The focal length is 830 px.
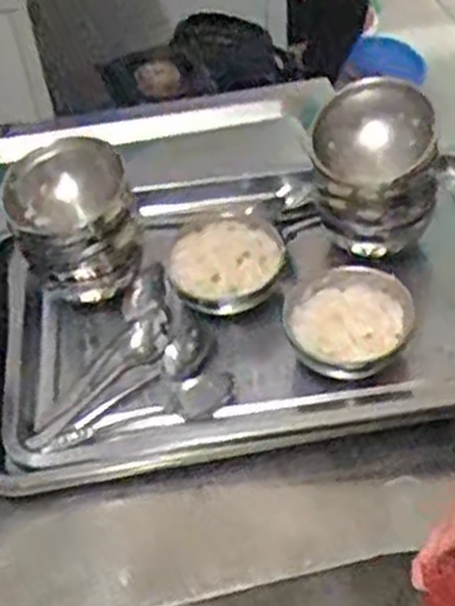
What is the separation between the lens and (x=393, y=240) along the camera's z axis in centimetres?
79.0

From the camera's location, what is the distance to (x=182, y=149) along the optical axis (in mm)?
1052

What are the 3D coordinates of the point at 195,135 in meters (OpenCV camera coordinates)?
(-0.038, -0.200, 1.063)

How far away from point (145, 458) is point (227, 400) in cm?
8.7

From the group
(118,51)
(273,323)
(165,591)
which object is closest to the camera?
(165,591)

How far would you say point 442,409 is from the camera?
69.1 centimetres

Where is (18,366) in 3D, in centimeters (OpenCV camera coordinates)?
(-19.2, 6.0, 76.9)

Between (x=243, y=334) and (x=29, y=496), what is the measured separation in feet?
0.774

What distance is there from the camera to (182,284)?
0.772 metres

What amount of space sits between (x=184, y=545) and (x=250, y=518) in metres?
0.062

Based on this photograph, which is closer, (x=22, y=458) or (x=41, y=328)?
(x=22, y=458)

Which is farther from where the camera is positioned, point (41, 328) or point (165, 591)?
point (41, 328)

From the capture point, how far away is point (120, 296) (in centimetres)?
79.3

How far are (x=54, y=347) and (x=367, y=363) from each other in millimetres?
302

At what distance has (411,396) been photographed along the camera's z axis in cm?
69.6

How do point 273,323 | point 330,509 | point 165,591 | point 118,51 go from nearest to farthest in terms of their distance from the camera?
1. point 165,591
2. point 330,509
3. point 273,323
4. point 118,51

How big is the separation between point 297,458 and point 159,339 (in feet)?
0.546

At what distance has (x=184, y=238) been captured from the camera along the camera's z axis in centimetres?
81.9

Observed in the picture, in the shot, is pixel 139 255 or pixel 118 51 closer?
pixel 139 255

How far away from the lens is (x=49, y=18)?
50.63 inches

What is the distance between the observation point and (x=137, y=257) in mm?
786

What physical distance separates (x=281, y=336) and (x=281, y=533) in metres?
0.183

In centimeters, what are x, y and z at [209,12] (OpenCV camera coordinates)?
(-2.9, -51.6, 160.7)
